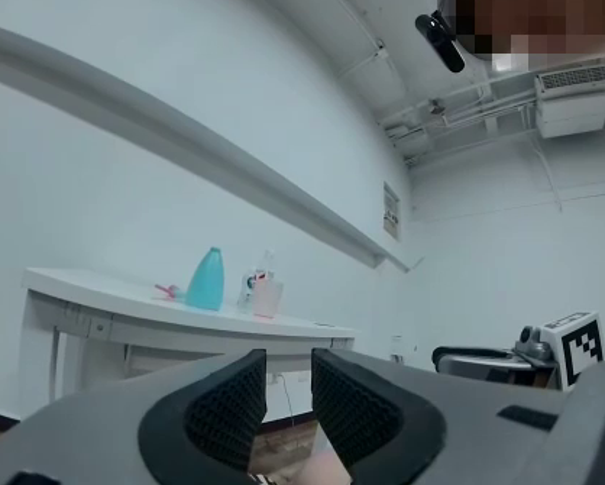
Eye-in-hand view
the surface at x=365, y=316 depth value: 188.3 cm.
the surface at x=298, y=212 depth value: 142.6 cm.
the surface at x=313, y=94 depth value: 145.4 cm.
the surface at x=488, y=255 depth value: 191.4 cm.
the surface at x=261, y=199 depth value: 122.3 cm.
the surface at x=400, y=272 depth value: 230.5 cm.
